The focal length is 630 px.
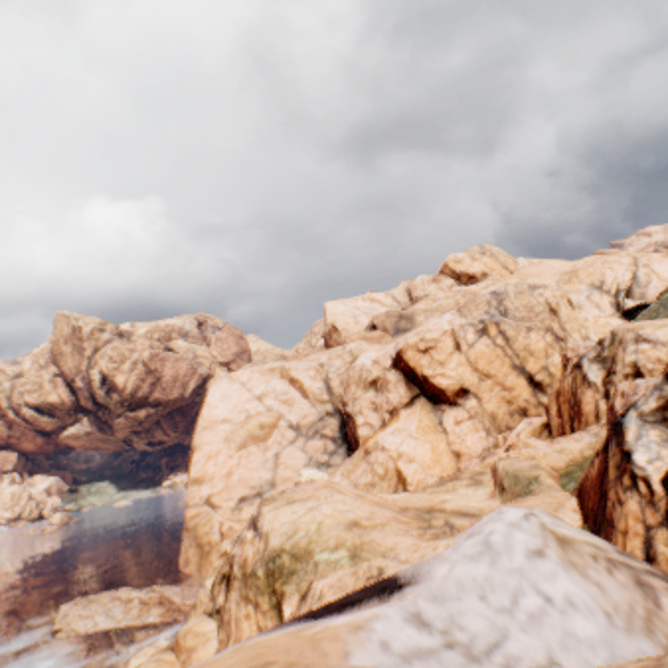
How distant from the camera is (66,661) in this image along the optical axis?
164ft

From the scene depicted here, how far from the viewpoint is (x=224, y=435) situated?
257ft

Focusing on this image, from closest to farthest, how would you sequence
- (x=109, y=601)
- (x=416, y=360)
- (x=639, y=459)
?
(x=639, y=459)
(x=109, y=601)
(x=416, y=360)

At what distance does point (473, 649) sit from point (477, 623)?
1.14 ft

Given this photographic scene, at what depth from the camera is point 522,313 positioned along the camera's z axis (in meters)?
69.5

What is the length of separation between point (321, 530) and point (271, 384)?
2018 inches

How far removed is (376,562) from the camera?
23.3 metres

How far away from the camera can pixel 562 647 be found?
5.72 metres

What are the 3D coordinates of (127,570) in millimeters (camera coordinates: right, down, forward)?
(-21571, 25093, 77827)

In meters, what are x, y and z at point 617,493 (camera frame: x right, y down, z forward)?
(8.58, 4.74, 18.70)

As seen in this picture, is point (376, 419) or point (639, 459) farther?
point (376, 419)

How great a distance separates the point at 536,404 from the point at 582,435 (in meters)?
25.6

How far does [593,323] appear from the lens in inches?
2868

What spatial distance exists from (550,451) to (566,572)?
3564cm

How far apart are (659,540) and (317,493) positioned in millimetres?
20212

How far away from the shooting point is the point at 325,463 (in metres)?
76.0

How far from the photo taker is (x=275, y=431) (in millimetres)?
78674

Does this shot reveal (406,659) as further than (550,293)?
No

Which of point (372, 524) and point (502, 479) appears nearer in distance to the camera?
point (372, 524)

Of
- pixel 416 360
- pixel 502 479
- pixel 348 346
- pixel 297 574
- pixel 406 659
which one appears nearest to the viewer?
pixel 406 659

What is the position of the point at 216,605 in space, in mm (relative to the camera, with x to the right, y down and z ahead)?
(-5289, 12908, 34156)

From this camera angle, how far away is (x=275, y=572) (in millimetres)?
30488

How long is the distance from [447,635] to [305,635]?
117 cm
